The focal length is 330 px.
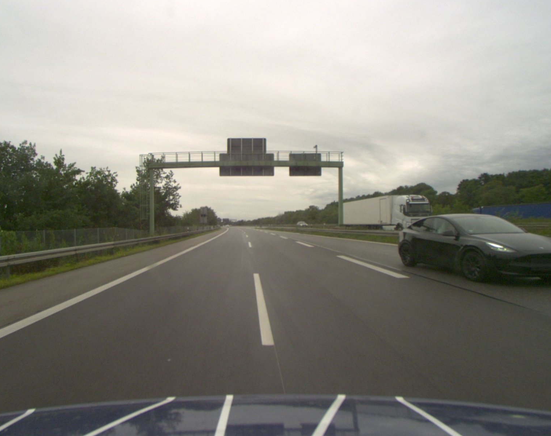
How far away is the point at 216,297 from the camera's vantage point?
24.2 feet

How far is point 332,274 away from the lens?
10.4 metres

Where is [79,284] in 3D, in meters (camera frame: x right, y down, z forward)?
(-5.90, 2.00, 9.16)

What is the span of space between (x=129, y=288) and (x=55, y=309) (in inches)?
87.3

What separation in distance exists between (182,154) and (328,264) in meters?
24.2

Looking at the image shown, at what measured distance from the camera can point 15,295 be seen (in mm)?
7639

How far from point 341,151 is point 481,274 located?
25275mm

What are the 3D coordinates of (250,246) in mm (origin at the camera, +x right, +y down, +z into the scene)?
(-1815, 1960, 22220)

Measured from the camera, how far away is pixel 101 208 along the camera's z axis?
2983 cm

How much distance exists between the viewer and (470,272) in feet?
33.6

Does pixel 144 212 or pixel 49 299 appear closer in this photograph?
pixel 49 299

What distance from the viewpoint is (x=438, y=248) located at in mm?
10170

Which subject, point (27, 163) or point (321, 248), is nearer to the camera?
point (321, 248)

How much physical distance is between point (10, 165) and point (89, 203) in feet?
22.0

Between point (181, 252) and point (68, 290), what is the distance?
1157 cm

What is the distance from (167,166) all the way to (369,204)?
76.1 feet

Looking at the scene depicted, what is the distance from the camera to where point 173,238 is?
32.5m

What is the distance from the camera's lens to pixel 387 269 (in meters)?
11.1

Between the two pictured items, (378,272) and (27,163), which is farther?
(27,163)

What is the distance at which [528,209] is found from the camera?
181 feet

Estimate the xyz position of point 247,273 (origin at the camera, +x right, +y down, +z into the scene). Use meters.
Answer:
(-0.97, 1.81, 10.66)

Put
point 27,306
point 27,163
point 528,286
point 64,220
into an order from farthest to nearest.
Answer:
1. point 27,163
2. point 64,220
3. point 528,286
4. point 27,306

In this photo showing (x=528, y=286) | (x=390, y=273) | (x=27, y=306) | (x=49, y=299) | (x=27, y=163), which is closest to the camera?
(x=27, y=306)
